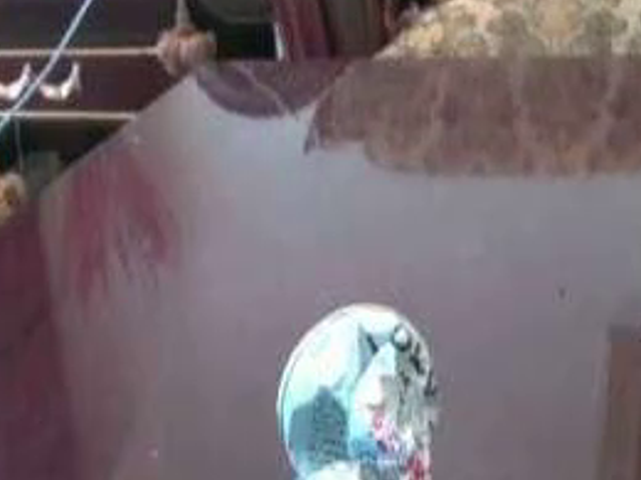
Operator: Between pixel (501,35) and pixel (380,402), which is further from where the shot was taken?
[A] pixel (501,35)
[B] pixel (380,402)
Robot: A
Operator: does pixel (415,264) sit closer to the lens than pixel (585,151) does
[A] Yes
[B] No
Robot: A
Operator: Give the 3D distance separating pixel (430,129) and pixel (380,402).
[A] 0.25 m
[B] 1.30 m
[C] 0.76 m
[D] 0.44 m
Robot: D
